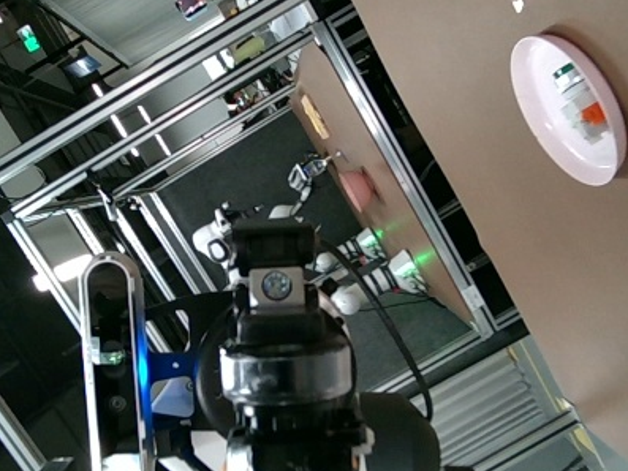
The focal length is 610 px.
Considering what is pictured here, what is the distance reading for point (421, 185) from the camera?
2.084 meters

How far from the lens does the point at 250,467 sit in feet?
0.599

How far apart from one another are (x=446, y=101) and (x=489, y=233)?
338 mm

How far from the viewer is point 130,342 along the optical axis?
291 millimetres

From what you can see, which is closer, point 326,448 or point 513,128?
point 326,448

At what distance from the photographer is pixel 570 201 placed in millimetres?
837

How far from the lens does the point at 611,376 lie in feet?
3.477

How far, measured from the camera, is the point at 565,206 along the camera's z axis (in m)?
0.864

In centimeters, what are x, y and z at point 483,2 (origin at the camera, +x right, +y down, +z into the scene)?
(20.9, -28.8, 76.6)

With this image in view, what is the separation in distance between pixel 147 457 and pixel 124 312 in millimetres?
71

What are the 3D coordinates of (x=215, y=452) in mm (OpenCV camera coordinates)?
(-51, 114, 316)

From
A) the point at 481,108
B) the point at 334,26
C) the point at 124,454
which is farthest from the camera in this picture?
the point at 334,26

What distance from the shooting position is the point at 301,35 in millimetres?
2040

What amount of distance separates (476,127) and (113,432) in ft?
2.858

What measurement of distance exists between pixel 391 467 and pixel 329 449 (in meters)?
0.195

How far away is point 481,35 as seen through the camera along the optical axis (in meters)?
0.821

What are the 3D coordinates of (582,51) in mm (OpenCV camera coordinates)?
(268, -183, 616)

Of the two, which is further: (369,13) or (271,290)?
(369,13)

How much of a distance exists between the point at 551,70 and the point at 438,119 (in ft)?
1.760

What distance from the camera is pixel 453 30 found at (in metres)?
0.902

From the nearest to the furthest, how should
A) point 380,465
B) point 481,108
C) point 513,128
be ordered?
1. point 380,465
2. point 513,128
3. point 481,108

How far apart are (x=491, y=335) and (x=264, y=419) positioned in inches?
80.52

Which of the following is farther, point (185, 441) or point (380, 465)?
point (380, 465)
